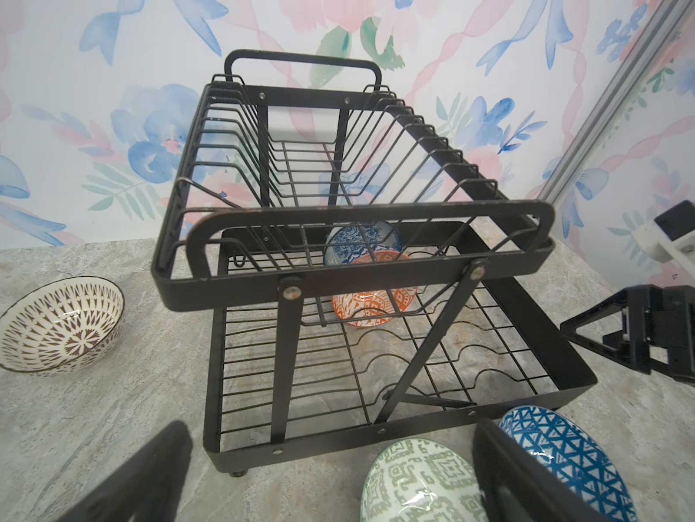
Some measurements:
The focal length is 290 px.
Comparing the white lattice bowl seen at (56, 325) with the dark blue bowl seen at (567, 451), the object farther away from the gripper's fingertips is the white lattice bowl.
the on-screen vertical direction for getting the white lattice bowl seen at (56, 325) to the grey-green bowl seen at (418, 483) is down
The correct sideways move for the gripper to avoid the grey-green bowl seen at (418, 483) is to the left.
